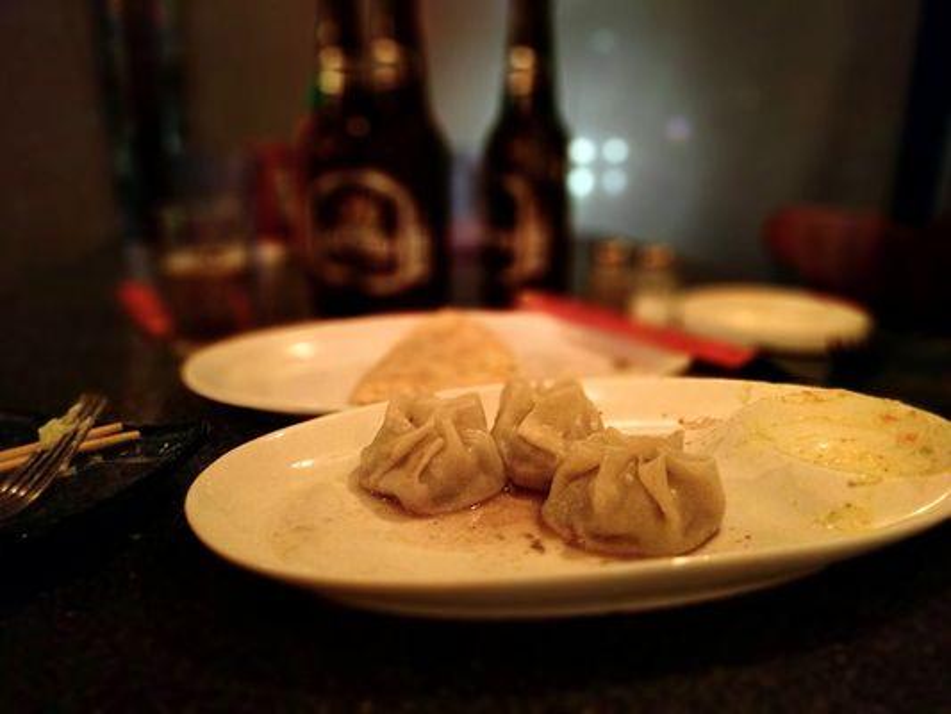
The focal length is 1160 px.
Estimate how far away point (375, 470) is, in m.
0.431
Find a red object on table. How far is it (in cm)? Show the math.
Pixel: (637, 329)
Endpoints: (520, 297), (750, 359)
Size in pixels = √((750 − 520)² + (359 − 297)²) = 238 px
True size ≈ 12.2 cm
Depth = focal length × true size ÷ size in pixels = 1160 × 12.2 ÷ 238 = 59.5 cm
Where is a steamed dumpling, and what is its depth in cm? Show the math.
Pixel: (634, 495)
Endpoints: (550, 493), (723, 498)
Size in pixels = √((723 − 550)² + (498 − 493)²) = 173 px
True size ≈ 6.1 cm
Depth = focal length × true size ÷ size in pixels = 1160 × 6.1 ÷ 173 = 40.9 cm
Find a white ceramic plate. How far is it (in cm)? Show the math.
Pixel: (364, 340)
Endpoints: (182, 372), (682, 354)
Size in pixels = √((682 − 182)² + (372 − 354)²) = 500 px
True size ≈ 25.3 cm
Depth = focal length × true size ÷ size in pixels = 1160 × 25.3 ÷ 500 = 58.7 cm
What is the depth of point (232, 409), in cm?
49.5
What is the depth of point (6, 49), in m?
0.896
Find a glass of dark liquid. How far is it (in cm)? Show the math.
Pixel: (206, 266)
Endpoints: (204, 197), (209, 338)
Size in pixels = √((209 − 204)² + (338 − 197)²) = 141 px
True size ≈ 9.1 cm
Depth = focal length × true size ÷ size in pixels = 1160 × 9.1 ÷ 141 = 74.9 cm
